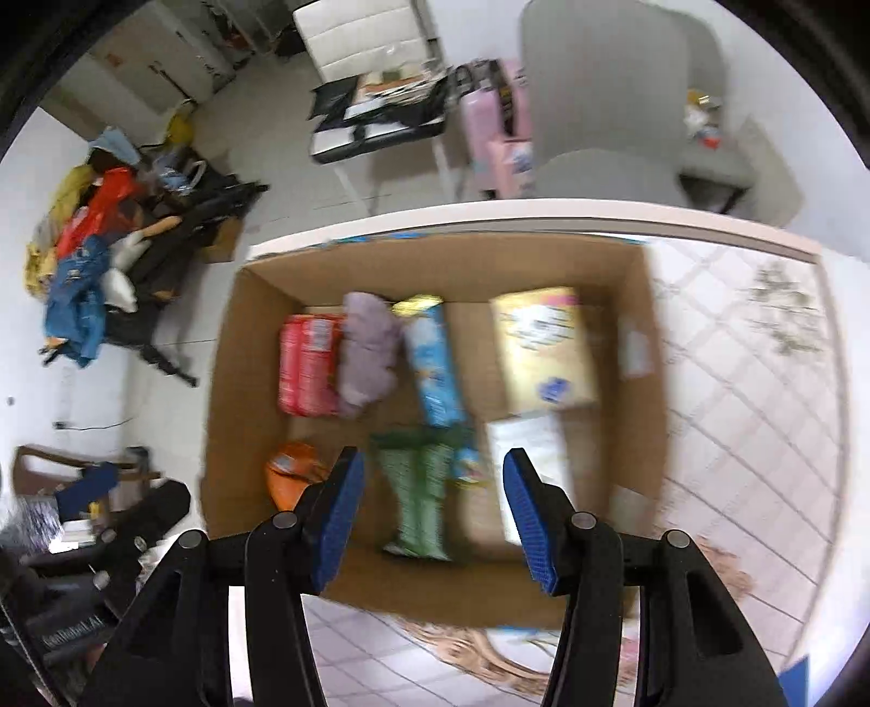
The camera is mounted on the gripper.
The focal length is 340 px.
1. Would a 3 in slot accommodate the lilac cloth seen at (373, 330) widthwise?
yes
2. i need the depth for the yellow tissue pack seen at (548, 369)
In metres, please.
0.233 m
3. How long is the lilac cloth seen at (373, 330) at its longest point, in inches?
3.8 in
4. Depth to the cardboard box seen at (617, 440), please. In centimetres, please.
24.3 cm
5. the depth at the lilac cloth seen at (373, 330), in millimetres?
278 mm
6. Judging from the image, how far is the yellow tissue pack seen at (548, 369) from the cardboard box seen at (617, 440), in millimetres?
92 mm
